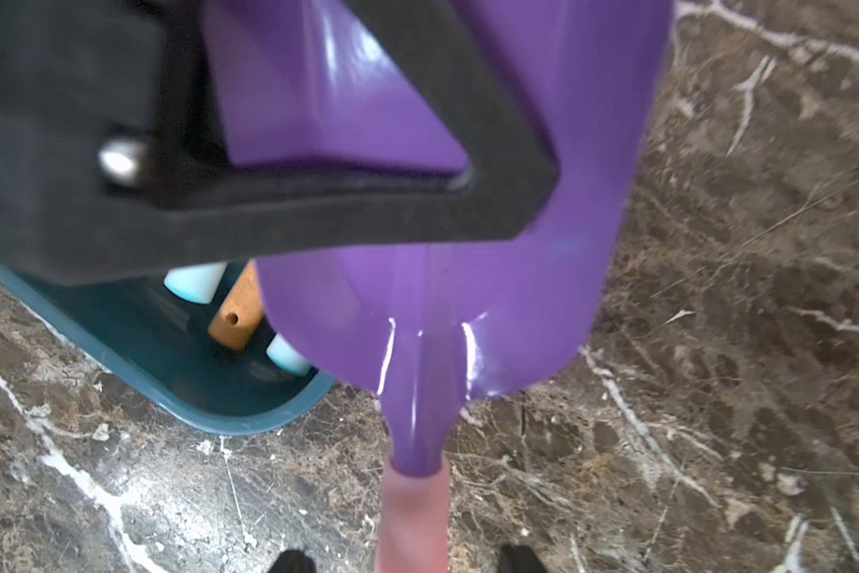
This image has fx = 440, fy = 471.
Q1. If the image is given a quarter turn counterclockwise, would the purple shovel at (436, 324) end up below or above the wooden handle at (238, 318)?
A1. above

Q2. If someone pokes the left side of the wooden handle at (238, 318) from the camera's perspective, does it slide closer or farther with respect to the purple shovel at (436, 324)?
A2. closer

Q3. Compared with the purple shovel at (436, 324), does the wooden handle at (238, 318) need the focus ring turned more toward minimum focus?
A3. no

